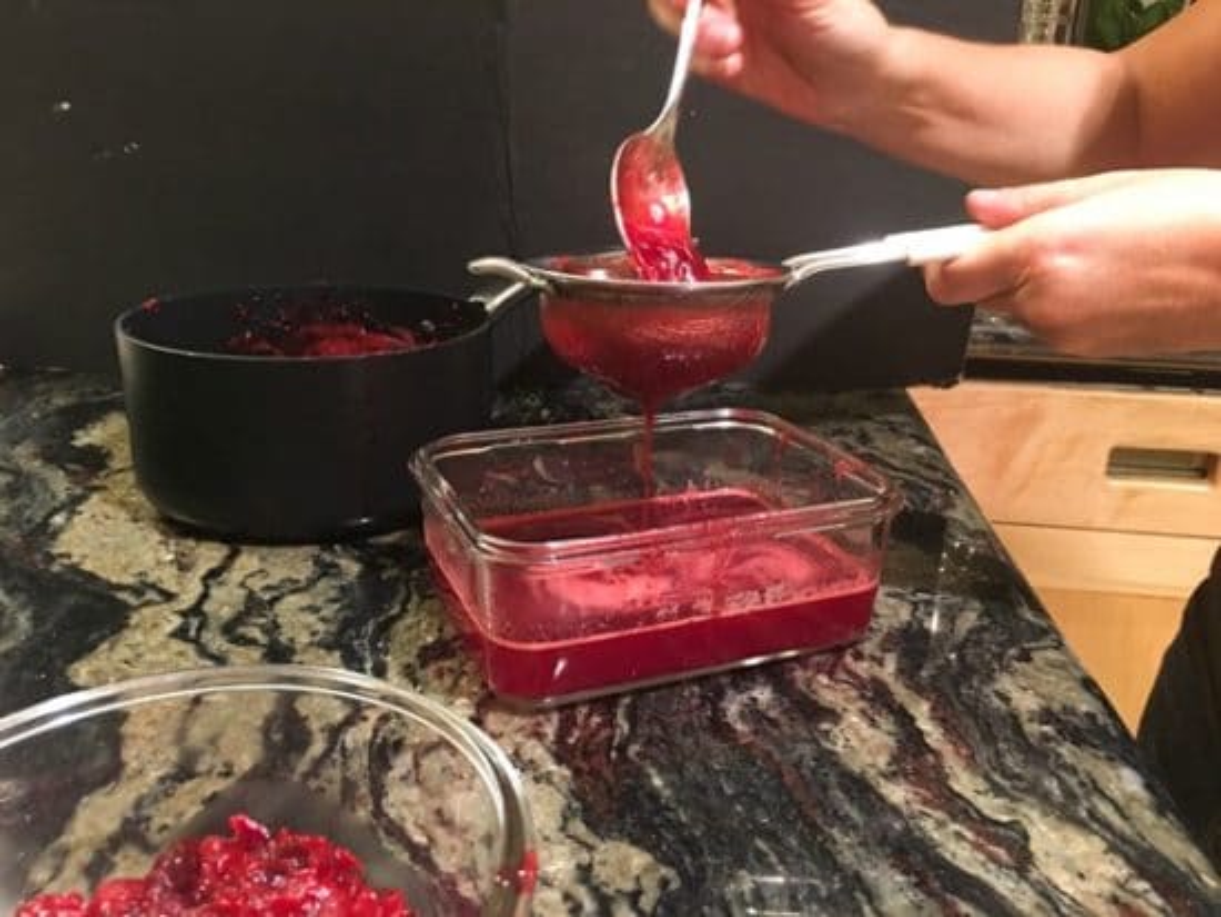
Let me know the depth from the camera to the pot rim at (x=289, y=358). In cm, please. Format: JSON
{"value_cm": 88.3}

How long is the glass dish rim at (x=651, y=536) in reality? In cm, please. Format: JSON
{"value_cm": 21.8}

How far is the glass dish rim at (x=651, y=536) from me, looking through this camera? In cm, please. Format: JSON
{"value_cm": 78.0}

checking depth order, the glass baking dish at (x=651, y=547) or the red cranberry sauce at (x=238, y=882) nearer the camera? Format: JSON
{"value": "red cranberry sauce"}

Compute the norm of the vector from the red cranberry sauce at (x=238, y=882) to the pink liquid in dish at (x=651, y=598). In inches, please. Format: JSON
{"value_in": 9.0}

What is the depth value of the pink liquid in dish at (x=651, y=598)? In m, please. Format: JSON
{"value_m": 0.789}

